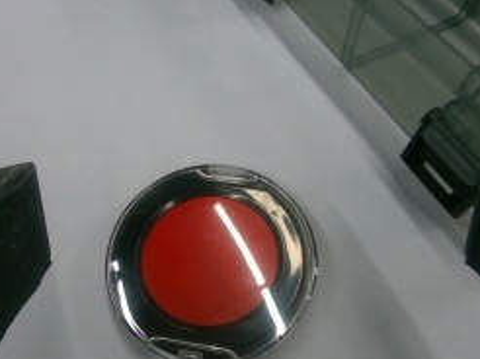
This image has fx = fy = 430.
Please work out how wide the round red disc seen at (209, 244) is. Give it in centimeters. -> Maybe 4.0 centimeters.
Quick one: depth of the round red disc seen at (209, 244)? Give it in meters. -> The round red disc seen at (209, 244) sits about 0.126 meters away.
